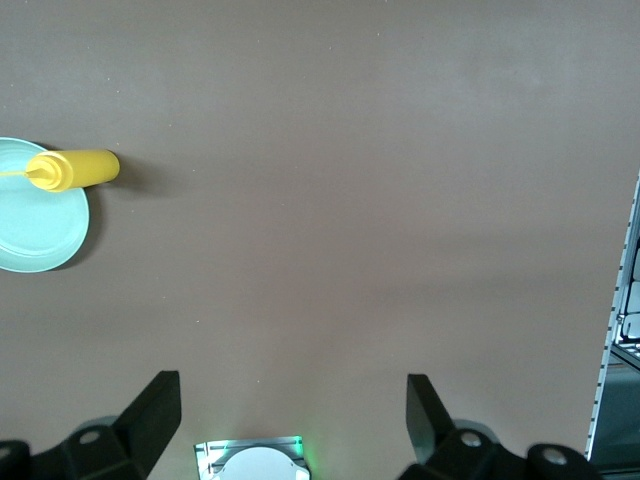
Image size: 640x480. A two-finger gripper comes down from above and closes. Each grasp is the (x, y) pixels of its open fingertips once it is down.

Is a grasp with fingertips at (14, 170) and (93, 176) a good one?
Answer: Yes

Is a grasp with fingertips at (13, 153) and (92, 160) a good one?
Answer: No

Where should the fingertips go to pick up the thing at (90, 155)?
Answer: [[46, 137], [60, 206]]

